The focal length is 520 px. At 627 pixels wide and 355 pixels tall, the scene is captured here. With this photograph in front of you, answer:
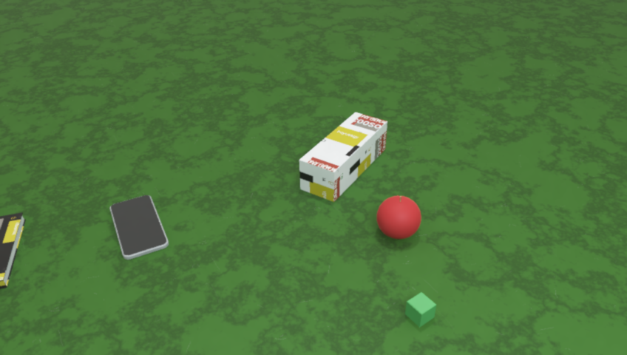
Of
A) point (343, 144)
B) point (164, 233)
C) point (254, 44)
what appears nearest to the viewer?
point (164, 233)

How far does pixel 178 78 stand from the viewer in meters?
1.355

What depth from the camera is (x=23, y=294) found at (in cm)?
76.4

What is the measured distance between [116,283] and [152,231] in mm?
111

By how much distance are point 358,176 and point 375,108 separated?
27.6 cm

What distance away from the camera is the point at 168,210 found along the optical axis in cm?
91.5

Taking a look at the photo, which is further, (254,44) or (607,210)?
(254,44)

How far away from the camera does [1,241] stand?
2.738 feet

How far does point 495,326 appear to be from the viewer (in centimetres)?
70.2

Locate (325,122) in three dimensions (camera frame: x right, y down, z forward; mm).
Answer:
(27, -121, 1154)

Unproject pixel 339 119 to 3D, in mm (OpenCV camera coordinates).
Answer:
(57, -129, 1163)

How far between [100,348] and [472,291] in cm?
51.5

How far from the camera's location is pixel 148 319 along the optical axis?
28.47 inches

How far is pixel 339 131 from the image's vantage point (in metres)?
0.994

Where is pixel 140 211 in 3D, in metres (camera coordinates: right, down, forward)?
(-0.297, 0.058, 0.902)

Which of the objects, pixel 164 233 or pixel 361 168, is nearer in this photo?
pixel 164 233

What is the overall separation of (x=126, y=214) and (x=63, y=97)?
21.50 inches

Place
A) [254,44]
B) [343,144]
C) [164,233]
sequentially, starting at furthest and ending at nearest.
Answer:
[254,44], [343,144], [164,233]

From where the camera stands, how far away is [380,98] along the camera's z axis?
48.80 inches

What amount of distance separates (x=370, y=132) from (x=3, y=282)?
0.651m

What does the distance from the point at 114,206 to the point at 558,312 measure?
28.45 inches

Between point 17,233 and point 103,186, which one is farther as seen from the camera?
point 103,186

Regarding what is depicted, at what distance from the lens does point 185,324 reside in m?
0.715
